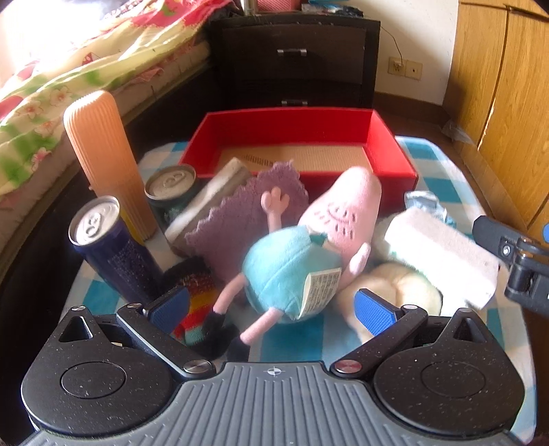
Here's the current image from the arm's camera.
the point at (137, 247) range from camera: 7.8in
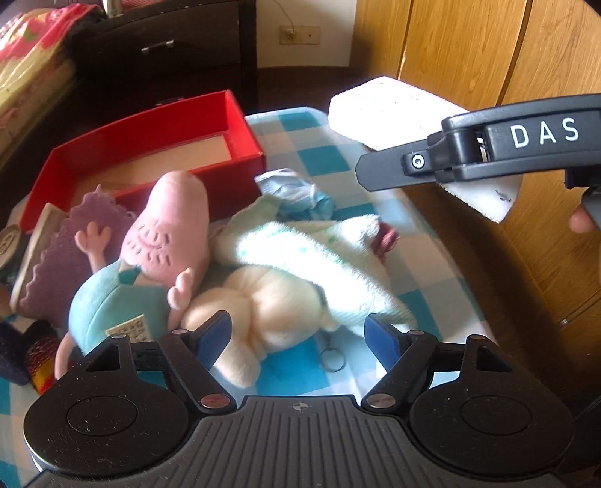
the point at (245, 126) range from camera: 10.7in
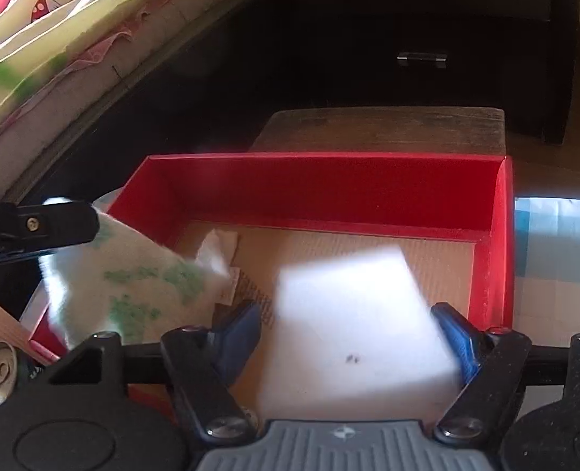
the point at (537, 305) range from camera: 8.1in
